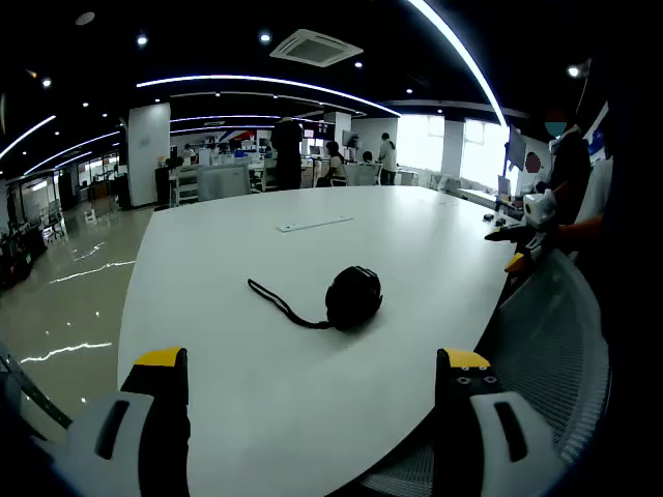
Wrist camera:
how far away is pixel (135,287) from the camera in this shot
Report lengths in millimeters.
345 millimeters
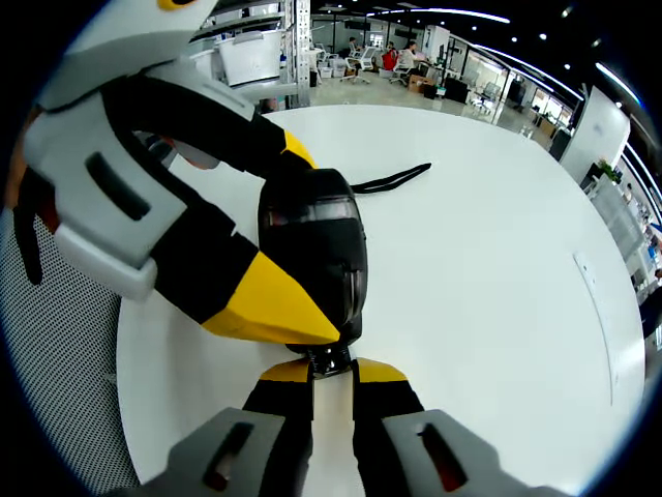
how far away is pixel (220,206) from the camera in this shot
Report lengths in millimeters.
201 millimeters
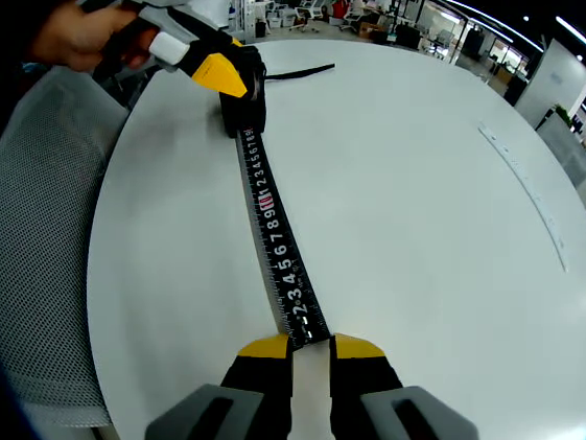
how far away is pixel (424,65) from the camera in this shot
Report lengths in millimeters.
433 millimeters
